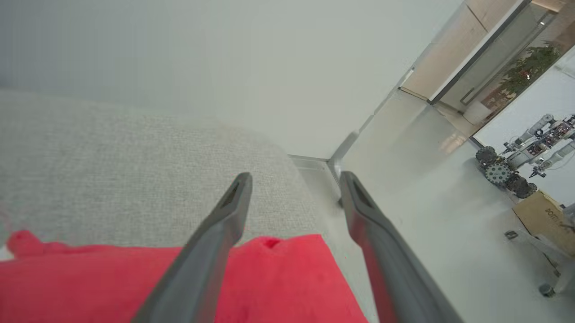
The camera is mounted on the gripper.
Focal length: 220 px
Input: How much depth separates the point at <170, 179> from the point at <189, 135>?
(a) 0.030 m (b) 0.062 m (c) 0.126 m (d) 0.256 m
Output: b
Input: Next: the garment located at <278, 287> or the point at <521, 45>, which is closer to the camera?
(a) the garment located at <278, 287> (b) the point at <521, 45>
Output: a
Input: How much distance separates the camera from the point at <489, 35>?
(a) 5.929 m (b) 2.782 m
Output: b
